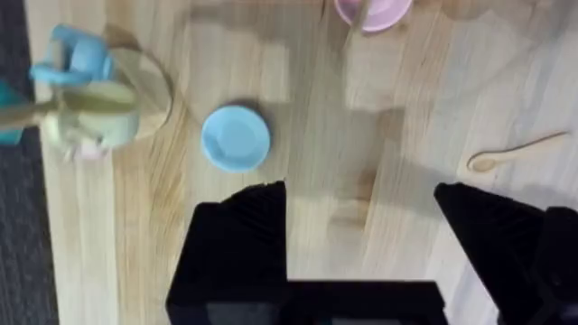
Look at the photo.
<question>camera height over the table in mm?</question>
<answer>376 millimetres</answer>
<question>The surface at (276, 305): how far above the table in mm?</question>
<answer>307 millimetres</answer>
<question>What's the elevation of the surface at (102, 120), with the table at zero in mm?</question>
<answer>148 millimetres</answer>
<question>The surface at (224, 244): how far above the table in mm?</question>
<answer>280 millimetres</answer>
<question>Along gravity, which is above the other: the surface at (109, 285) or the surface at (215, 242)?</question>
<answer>The surface at (215, 242)</answer>
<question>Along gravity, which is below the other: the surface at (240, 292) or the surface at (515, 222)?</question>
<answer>The surface at (515, 222)</answer>
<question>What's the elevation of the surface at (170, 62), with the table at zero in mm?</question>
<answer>0 millimetres</answer>
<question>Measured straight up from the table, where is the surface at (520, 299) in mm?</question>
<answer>283 millimetres</answer>
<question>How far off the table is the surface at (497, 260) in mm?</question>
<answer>268 millimetres</answer>
